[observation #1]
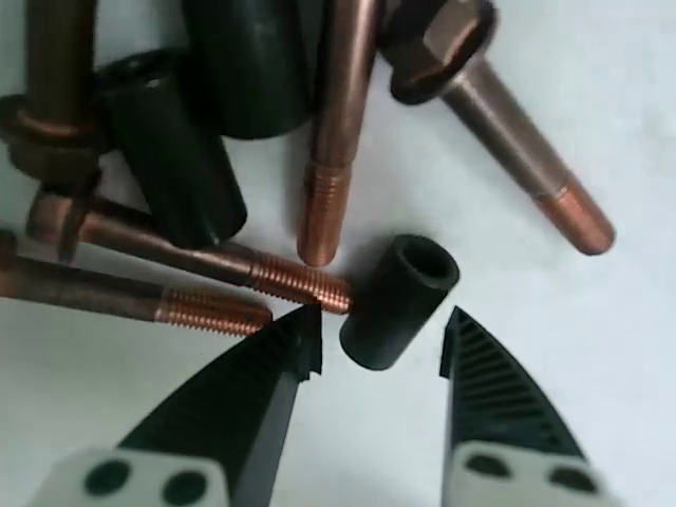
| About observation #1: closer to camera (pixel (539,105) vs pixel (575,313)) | pixel (539,105) |
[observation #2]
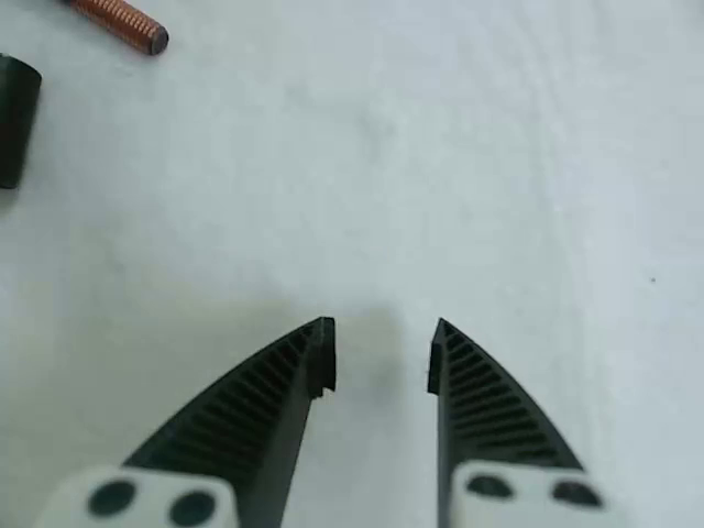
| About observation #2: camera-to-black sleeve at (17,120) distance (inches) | 5.6 |
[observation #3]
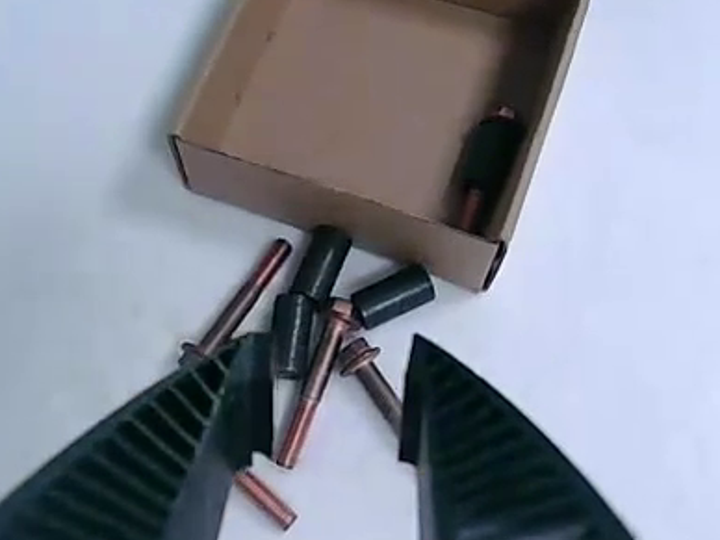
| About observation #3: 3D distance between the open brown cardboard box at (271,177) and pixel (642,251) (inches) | 6.8 |
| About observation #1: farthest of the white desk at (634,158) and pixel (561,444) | white desk at (634,158) |
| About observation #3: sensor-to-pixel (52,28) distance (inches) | 16.8 |
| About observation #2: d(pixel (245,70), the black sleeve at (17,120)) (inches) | 2.6 |
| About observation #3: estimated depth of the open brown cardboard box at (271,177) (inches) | 13.7 |
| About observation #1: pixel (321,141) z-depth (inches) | 3.6 |
